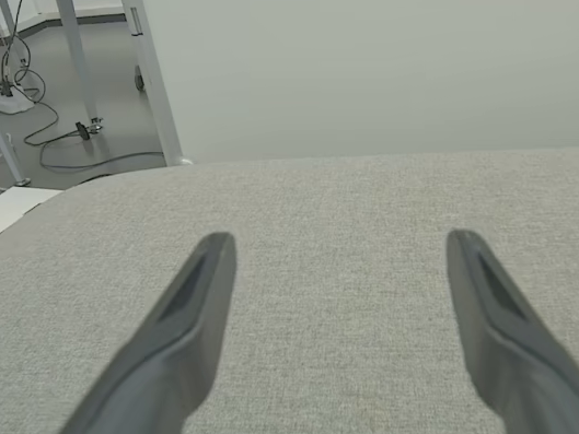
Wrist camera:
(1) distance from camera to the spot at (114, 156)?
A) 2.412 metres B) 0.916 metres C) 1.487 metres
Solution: C
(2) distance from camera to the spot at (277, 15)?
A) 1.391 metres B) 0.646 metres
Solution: B
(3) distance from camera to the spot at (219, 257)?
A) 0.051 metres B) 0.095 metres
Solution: B
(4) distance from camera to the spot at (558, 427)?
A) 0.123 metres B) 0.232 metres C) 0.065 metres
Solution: C
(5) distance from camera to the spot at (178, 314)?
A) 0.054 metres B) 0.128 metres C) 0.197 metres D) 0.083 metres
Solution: D
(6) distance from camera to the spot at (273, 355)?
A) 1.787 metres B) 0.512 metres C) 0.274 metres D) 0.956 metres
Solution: C
